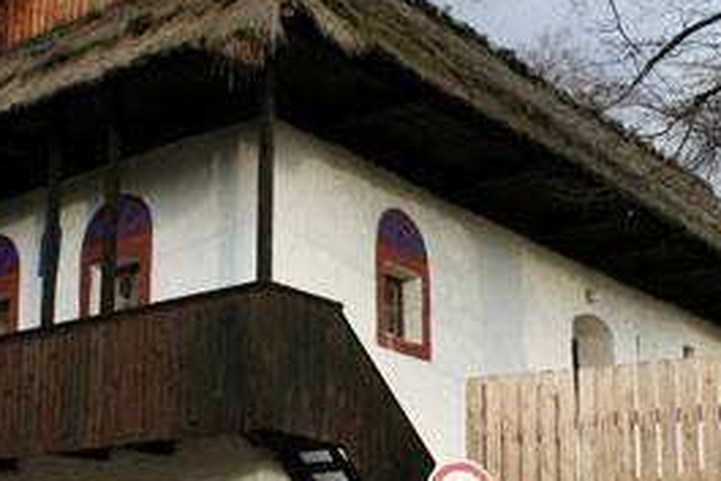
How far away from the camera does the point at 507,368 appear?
15160 mm

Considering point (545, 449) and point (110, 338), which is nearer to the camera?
point (545, 449)

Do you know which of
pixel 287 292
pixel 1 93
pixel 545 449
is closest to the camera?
pixel 545 449

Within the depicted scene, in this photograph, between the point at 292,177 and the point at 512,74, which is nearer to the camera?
the point at 292,177

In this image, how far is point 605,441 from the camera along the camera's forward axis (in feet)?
28.8

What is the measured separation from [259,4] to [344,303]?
3.08m

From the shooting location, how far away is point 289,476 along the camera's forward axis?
11.5 metres

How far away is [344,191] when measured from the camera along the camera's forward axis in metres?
13.1

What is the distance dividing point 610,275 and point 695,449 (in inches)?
377

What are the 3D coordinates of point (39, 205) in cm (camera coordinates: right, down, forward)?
(-340, -37, 1460)

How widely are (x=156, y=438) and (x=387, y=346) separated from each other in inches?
120

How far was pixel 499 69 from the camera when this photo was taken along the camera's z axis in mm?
17691

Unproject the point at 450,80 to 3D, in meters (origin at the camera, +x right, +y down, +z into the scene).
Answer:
(0.82, -1.46, 12.68)

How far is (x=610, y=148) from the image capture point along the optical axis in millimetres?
17491

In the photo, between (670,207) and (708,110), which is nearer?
(708,110)

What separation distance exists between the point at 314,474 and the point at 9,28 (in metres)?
7.23

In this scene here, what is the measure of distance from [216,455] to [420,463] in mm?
1899

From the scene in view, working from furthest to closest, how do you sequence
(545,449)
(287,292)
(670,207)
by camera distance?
(670,207) → (287,292) → (545,449)

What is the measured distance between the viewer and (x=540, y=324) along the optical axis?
15.9m

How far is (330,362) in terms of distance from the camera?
36.9ft

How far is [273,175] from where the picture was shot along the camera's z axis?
38.1 feet

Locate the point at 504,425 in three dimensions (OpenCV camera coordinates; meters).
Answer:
(0.98, 1.25, 9.29)

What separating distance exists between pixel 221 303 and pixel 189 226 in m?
2.12
